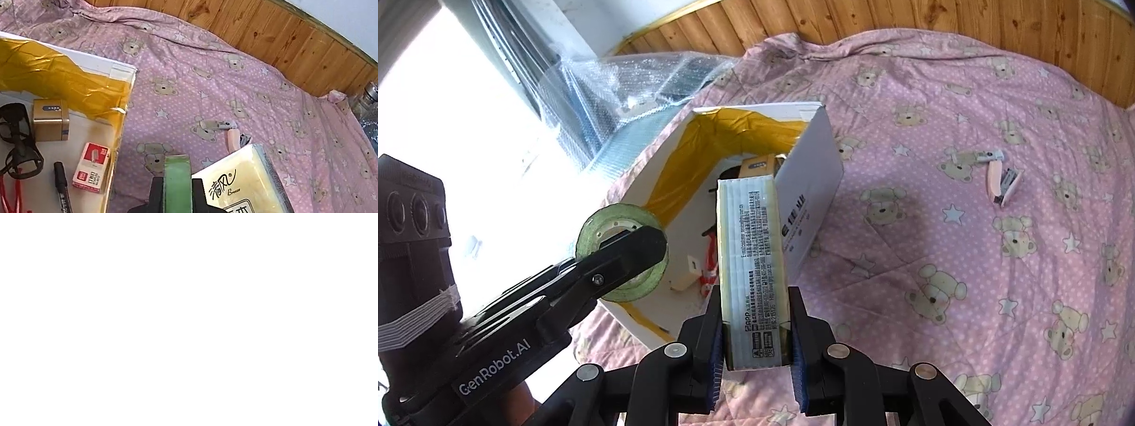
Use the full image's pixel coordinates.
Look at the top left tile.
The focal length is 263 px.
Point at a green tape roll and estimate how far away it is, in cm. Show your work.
Position in the image: (177, 208)
Edges: (163, 210), (192, 210)
Apparent size = 192 − 163 = 29 px
True size ≈ 1.1 cm
Distance from the camera = focal length × true size / apparent size = 263 × 1.1 / 29 = 10.0 cm
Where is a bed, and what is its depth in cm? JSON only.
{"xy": [261, 101], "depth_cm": 65.0}
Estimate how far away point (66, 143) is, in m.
0.360
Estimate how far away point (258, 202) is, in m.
0.138
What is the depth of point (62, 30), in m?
0.538
